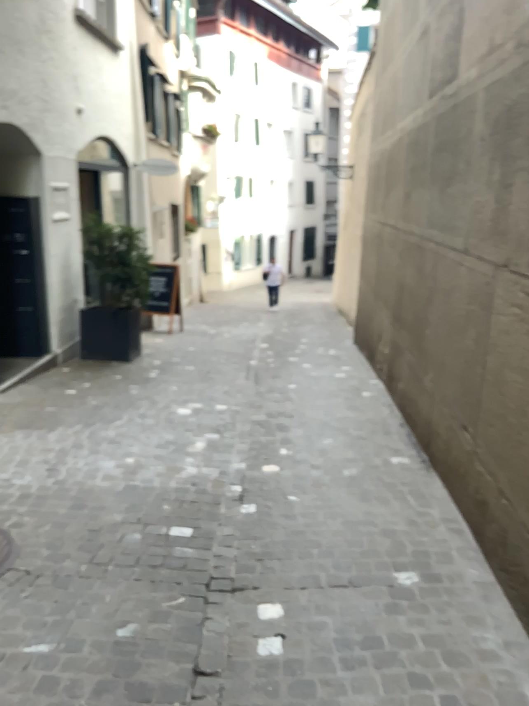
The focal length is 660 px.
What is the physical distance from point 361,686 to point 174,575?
102 cm

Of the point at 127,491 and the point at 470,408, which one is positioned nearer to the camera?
the point at 470,408

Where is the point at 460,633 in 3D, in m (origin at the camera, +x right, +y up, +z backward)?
(0.71, -1.02, -2.42)

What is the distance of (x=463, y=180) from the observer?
3462 millimetres

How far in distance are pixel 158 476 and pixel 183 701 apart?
1984mm

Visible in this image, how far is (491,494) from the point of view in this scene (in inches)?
104

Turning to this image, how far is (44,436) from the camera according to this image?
457 cm

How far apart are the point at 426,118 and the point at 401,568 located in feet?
9.62

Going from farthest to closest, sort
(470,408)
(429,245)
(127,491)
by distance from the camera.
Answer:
1. (429,245)
2. (127,491)
3. (470,408)

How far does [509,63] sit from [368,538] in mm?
2244

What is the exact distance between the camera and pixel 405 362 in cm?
492

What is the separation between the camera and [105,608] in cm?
258

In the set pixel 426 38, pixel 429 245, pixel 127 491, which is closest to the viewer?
pixel 127 491

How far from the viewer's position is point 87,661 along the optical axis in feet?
7.36

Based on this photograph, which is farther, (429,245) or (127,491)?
(429,245)

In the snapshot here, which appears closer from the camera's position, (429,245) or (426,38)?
(429,245)

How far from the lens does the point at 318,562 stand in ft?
9.80

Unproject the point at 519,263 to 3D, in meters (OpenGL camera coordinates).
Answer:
(1.00, 0.35, -2.63)

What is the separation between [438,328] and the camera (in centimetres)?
384

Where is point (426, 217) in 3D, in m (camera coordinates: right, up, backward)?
(1.06, 0.88, -4.35)

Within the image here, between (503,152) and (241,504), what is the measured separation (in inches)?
85.8

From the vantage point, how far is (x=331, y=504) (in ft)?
11.9

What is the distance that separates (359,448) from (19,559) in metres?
2.37
